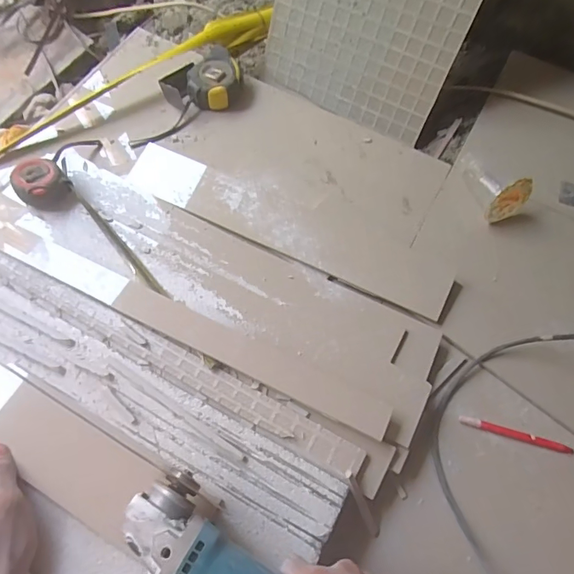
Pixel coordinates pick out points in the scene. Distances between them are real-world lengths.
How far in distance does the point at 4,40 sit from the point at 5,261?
0.540 m

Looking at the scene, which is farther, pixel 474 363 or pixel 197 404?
pixel 474 363

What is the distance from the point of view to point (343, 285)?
56.6 centimetres

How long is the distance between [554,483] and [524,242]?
0.311 metres

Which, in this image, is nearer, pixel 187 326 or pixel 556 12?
pixel 187 326

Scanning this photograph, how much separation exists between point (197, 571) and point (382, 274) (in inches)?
15.39

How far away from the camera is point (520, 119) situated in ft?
2.309

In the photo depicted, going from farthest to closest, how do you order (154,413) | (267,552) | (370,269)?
(370,269) → (154,413) → (267,552)

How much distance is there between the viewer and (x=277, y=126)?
68.1cm

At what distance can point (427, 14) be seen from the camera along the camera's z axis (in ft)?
2.023

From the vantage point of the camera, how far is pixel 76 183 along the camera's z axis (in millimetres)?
593

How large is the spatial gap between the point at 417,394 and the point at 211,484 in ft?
0.790

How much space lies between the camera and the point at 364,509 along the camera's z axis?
18.08 inches

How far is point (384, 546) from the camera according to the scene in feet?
1.528

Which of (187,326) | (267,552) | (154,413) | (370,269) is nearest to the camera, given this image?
(267,552)

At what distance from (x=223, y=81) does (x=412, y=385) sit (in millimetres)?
519

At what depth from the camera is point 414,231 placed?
24.29 inches

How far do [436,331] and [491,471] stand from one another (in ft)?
0.551

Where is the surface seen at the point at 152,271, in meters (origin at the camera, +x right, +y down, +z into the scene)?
(-0.164, -0.019, 0.534)

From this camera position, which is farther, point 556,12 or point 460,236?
point 556,12

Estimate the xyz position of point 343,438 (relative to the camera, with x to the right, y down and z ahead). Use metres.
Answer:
(0.059, 0.160, 0.463)

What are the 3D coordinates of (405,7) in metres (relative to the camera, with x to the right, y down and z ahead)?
(0.169, -0.398, 0.623)

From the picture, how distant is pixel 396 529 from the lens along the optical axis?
1.555 feet
